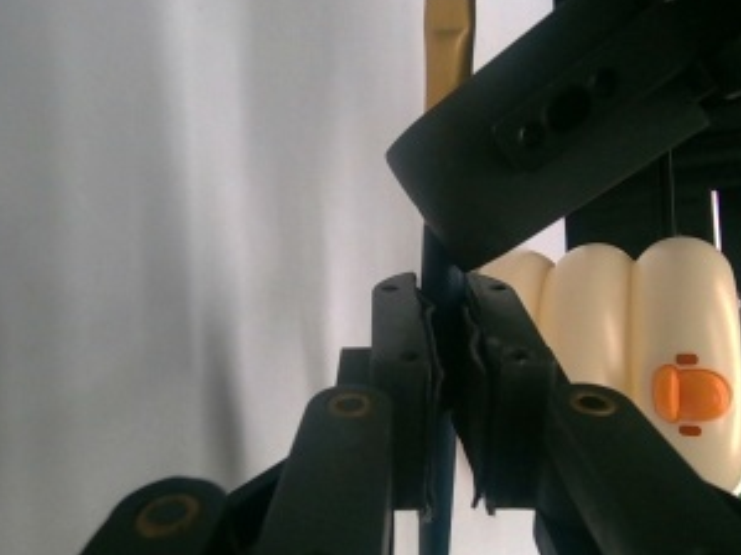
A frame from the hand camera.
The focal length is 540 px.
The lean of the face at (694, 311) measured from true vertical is 14 degrees.
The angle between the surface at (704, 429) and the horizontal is 66 degrees.
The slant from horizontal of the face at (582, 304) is 87 degrees.
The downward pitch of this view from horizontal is 29 degrees.
